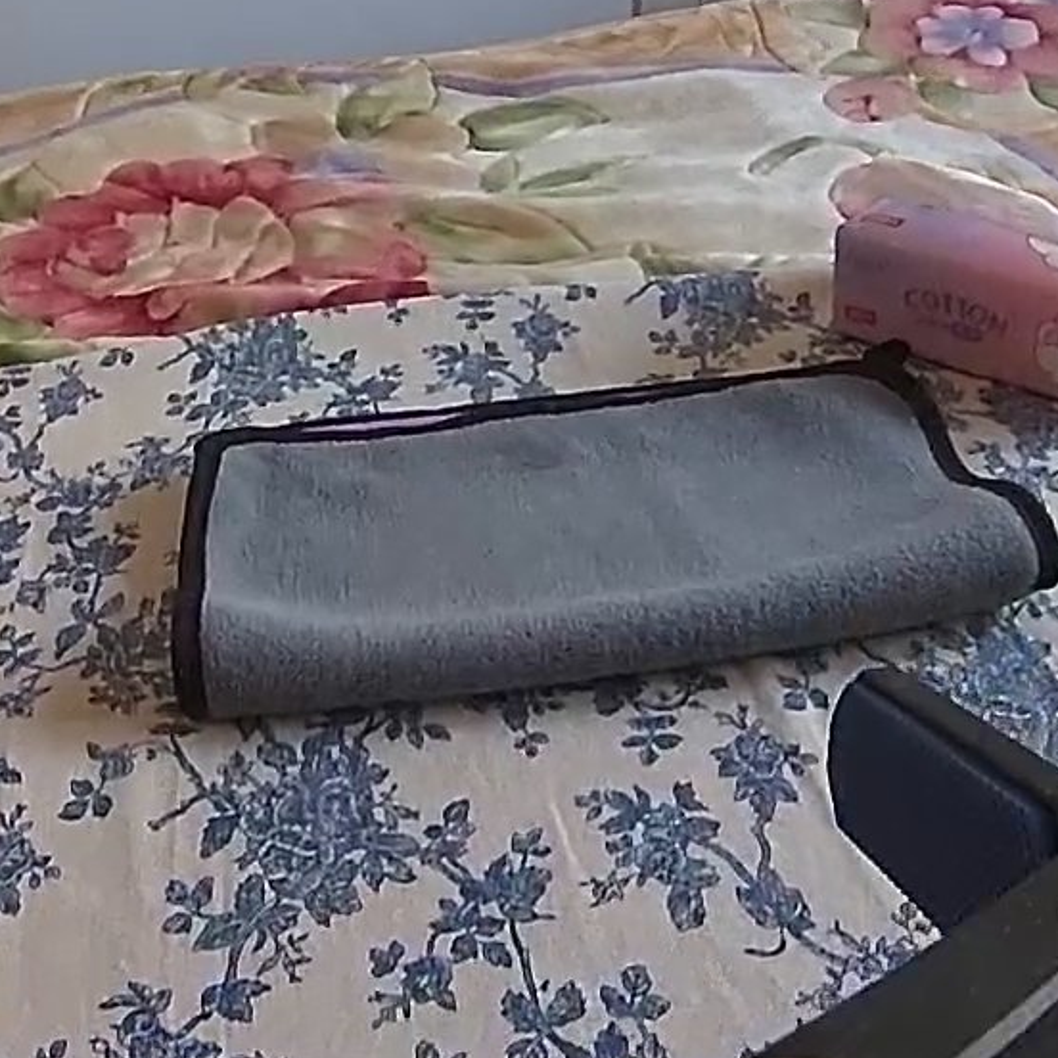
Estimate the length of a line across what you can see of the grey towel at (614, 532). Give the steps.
Physical span ≈ 30.1 cm
Edge pixels: (179, 586), (1006, 484)
Span in pixels = √((1006 - 179)² + (586 - 484)²) = 833 px
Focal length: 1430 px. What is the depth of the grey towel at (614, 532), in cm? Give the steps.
Depth = focal length × physical span / span in pixels = 1430 × 30.1 / 833 = 51.7 cm
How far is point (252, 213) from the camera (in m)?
0.914
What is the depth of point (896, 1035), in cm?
6.5
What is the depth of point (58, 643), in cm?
50.0
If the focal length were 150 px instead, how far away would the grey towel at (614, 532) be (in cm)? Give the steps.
Depth = focal length × physical span / span in pixels = 150 × 30.1 / 833 = 5.4 cm
